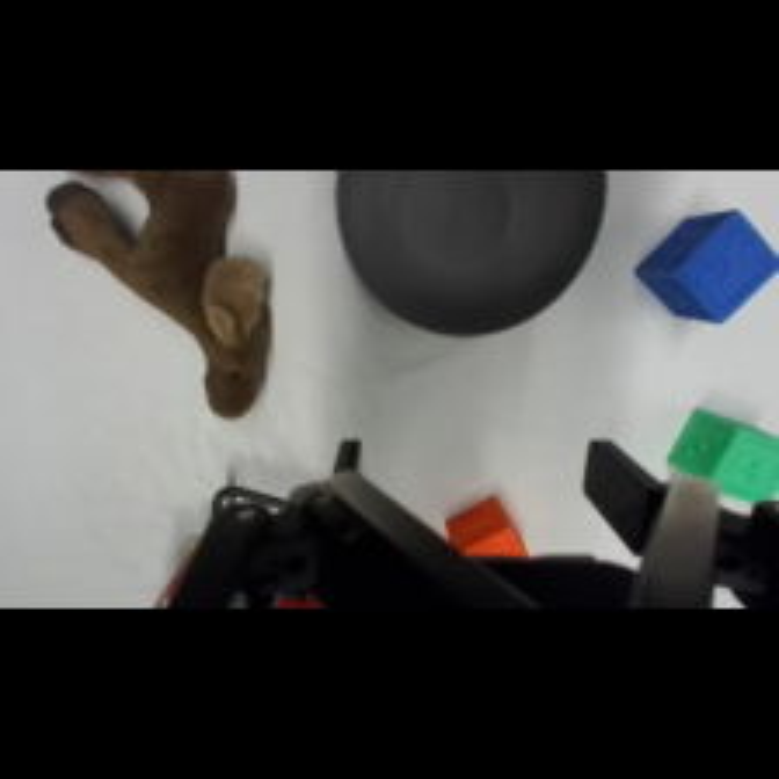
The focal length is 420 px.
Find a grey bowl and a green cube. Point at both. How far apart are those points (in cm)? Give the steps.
Grey bowl: at (471, 245), depth ≈ 33.2 cm
Green cube: at (732, 457), depth ≈ 33.3 cm
Offset across the image ≈ 26.7 cm
Depth offset = 33.3 − 33.2 = 0.1 cm
Total distance = √(offset across the image² + depth offset²) = √(26.7² + 0.1²) = 26.7 cm
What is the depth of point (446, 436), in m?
0.379
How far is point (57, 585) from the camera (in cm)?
41.4
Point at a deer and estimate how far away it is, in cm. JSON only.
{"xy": [189, 266], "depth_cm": 29.4}
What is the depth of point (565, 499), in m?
0.397
